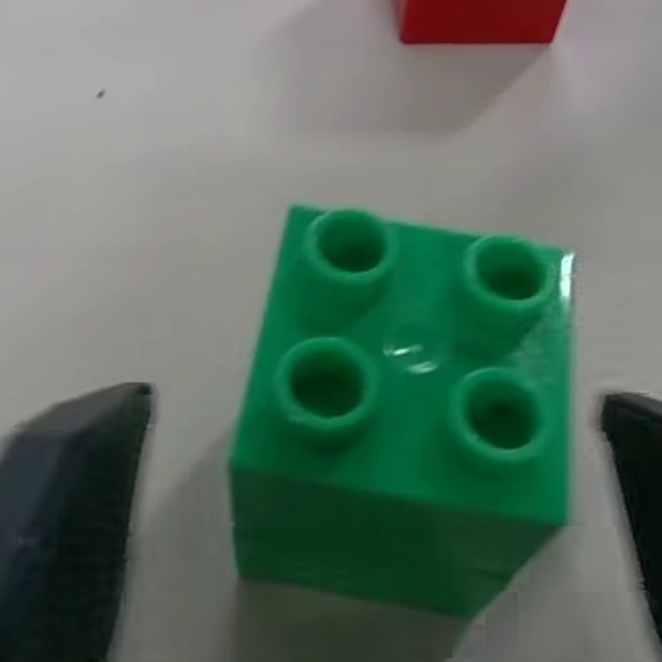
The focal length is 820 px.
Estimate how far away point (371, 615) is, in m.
0.108
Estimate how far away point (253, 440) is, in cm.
8.3
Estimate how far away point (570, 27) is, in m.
0.173
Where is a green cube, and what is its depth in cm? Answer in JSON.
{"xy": [403, 410], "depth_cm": 8.5}
